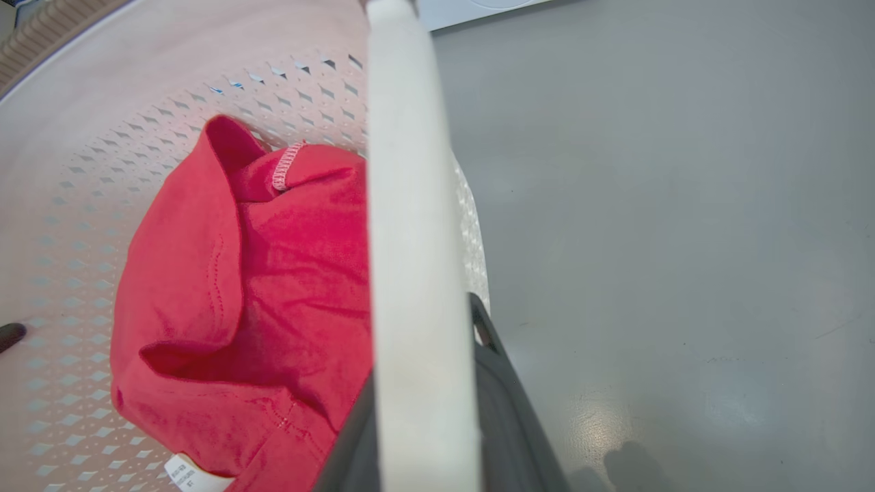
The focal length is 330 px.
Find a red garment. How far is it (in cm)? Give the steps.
Location: (241, 352)
Opposite edges: (204, 470), (289, 168)
Span in pixels = √((289 − 204)² + (470 − 168)²) = 314 px
Actual span ≈ 14.3 cm
Distance from the camera = focal length × actual span / span in pixels = 330 × 14.3 / 314 = 15.0 cm
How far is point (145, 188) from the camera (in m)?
0.189
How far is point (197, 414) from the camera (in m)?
0.141
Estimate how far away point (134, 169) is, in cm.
17.4
